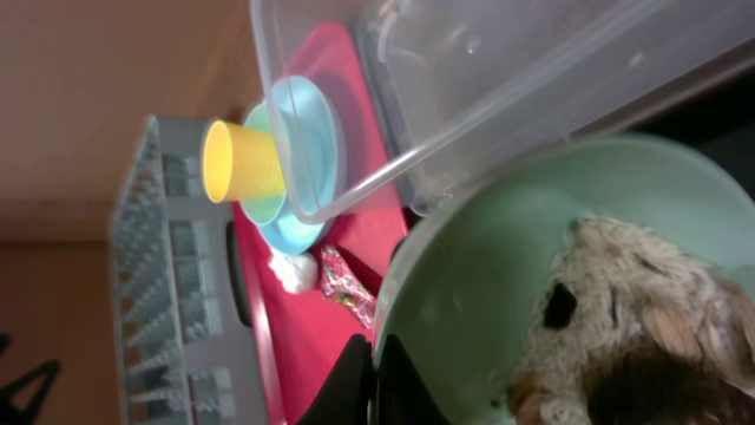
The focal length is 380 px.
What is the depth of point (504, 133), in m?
0.20
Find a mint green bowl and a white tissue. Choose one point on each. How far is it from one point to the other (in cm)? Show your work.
Mint green bowl: pixel (465, 281), depth ≈ 11.4 cm
White tissue: pixel (295, 267), depth ≈ 37.3 cm
Difference in the image plane ≈ 10.9 cm
Depth difference = 37.3 - 11.4 = 25.9 cm
Total distance = √(difference in the image plane² + depth difference²) = √(10.9² + 25.9²) = 28.1 cm
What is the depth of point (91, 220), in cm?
98.6
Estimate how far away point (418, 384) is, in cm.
6.7
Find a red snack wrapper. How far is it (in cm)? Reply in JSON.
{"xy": [345, 291], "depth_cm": 34.5}
